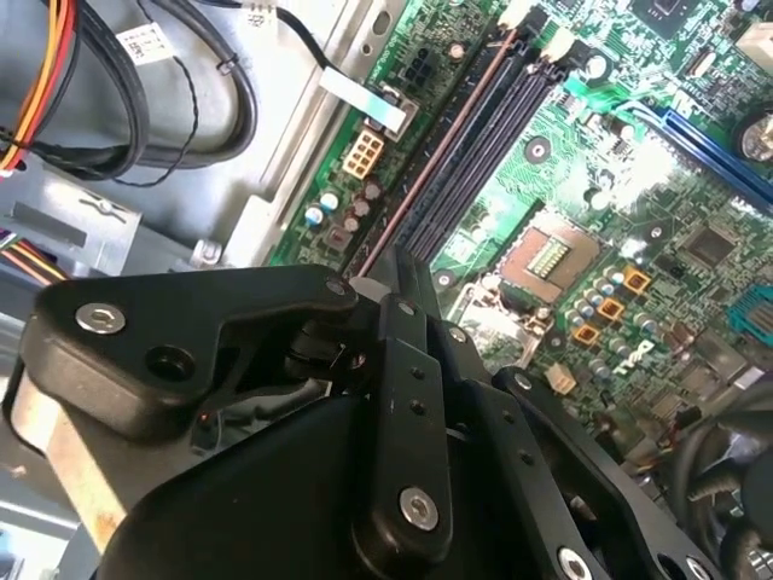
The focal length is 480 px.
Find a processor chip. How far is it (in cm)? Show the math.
Location: (707, 244)
Edges: (699, 260), (719, 233)
Size in pixels = sqrt((719 - 699)^2 + (260 - 233)^2) = 34 px
Real size: about 1.6 cm
Depth = focal length * real size / size in pixels = 480 * 1.6 / 34 = 22.6 cm
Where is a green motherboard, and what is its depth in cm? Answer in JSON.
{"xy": [605, 266], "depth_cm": 24.0}
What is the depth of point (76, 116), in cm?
21.2
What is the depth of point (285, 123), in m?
0.219
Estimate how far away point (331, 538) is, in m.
0.061
